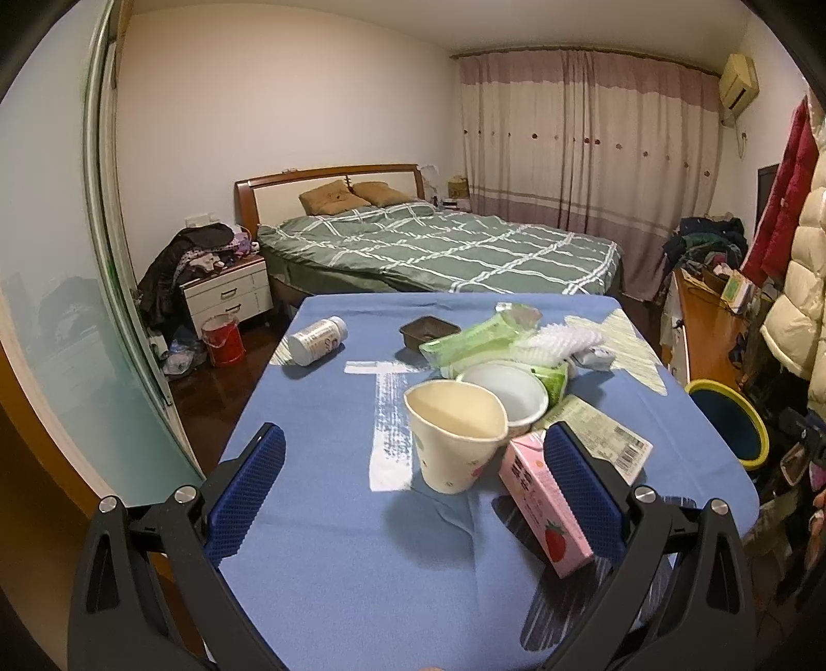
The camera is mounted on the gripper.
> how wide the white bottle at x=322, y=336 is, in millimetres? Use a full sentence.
The white bottle at x=322, y=336 has a width of 44mm.
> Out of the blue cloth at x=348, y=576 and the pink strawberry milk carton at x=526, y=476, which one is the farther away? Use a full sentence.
Of the blue cloth at x=348, y=576 and the pink strawberry milk carton at x=526, y=476, the camera is farther from the pink strawberry milk carton.
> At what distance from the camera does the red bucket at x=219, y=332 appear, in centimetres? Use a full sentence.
From where the picture was taken, the red bucket at x=219, y=332 is about 158.3cm away.
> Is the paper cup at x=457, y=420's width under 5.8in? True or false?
True
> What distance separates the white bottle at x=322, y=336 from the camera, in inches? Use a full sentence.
The estimated depth of the white bottle at x=322, y=336 from the camera is 16.7in.
